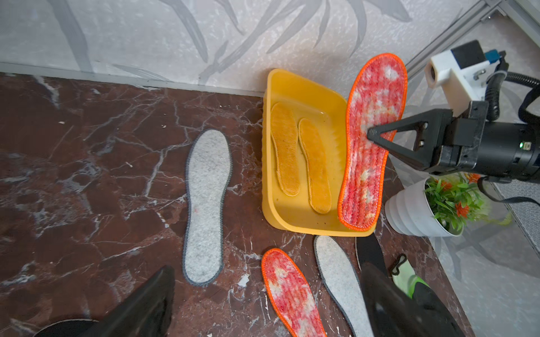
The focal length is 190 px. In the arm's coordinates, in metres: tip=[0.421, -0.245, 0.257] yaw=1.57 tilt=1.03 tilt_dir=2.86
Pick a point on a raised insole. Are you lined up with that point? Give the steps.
Raised insole: at (368, 180)
Where the gripper would land if it went straight down: (202, 277)
Error right in the picture ≈ 0.183 m
Error up in the picture ≈ 0.110 m
Picture right, in the arm's axes = (cos(yaw), sin(yaw)) = (cos(1.57), sin(1.57)) = (0.001, 1.000)
Picture up, in the arm's axes = (-sin(yaw), cos(yaw)) = (-1.000, 0.001)
Move = error right × picture right + error up × picture up = 0.183 × (0.001, 1.000) + 0.110 × (-1.000, 0.001) = (-0.110, 0.183) m
Target = tip + move = (0.421, -0.245) + (-0.110, 0.183) = (0.311, -0.062) m
Length of the move = √((-0.110)² + 0.183²) = 0.214 m
Lined up (within 0.02 m)? 0.214 ≥ 0.02, so no
